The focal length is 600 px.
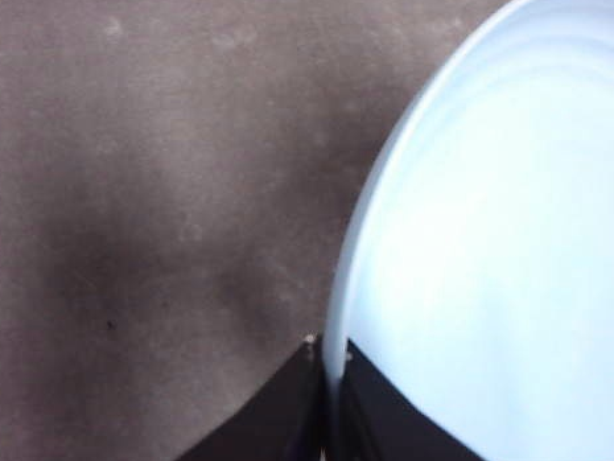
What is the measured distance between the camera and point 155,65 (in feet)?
1.306

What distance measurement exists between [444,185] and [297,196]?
222mm

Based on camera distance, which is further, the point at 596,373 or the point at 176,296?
the point at 176,296

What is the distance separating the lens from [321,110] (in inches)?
16.22

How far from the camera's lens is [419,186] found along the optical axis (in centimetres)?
15.6

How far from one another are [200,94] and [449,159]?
26.9cm

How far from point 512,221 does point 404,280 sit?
43 mm

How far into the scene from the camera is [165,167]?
1.211 feet

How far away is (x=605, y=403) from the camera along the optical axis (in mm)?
194

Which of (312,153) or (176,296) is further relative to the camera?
(312,153)

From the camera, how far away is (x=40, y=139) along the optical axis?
35.9 cm

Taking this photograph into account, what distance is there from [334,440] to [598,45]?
13.9 centimetres

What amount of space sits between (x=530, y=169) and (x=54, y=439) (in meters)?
0.253

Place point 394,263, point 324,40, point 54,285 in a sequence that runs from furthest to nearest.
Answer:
point 324,40 > point 54,285 > point 394,263

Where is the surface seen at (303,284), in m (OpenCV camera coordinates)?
(-0.002, 0.032, 0.354)

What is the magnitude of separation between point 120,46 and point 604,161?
31.6cm

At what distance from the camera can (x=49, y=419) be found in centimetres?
29.9

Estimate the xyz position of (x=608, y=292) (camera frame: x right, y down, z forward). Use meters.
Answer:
(0.099, 0.020, 0.195)

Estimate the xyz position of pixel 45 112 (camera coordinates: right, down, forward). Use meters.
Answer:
(-0.156, -0.070, 0.367)

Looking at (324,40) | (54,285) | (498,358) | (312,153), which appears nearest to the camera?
(498,358)

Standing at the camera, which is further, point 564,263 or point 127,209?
point 127,209

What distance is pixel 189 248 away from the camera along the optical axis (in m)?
0.350

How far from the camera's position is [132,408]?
309mm
